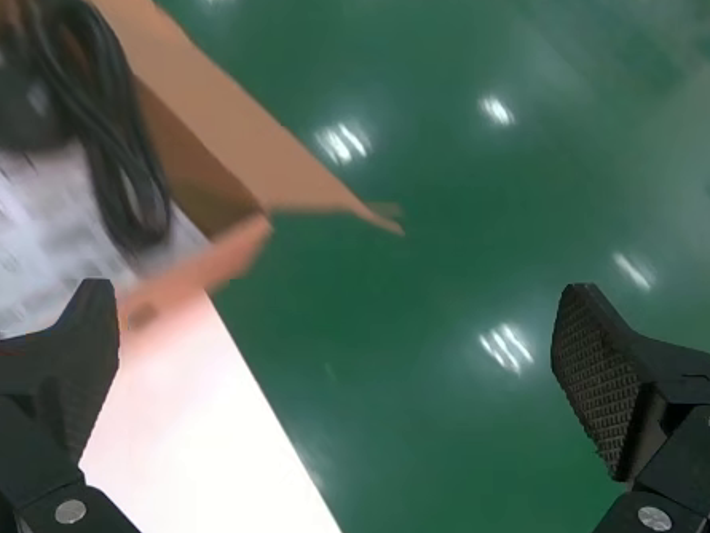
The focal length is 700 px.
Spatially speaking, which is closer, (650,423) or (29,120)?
(650,423)

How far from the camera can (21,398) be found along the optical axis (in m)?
0.101

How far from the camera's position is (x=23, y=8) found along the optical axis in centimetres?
41.8

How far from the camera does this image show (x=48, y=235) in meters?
0.387

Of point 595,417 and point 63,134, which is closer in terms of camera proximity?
point 595,417

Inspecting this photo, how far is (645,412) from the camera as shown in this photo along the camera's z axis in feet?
0.401

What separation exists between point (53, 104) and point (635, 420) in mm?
404

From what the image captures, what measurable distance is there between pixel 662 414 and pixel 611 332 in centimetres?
2.0

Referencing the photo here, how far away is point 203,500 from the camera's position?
1.149 ft

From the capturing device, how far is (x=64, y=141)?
0.422 metres

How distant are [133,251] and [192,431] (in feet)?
0.368

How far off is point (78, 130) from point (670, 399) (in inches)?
15.41

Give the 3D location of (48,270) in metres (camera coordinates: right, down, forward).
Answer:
(-0.172, 0.002, 0.376)

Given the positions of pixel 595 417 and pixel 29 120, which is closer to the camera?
pixel 595 417

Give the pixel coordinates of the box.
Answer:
[248,246]

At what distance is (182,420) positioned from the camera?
37.0cm

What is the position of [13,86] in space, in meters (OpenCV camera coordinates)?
(-0.216, -0.114, 0.421)

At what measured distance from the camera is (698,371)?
12.2cm
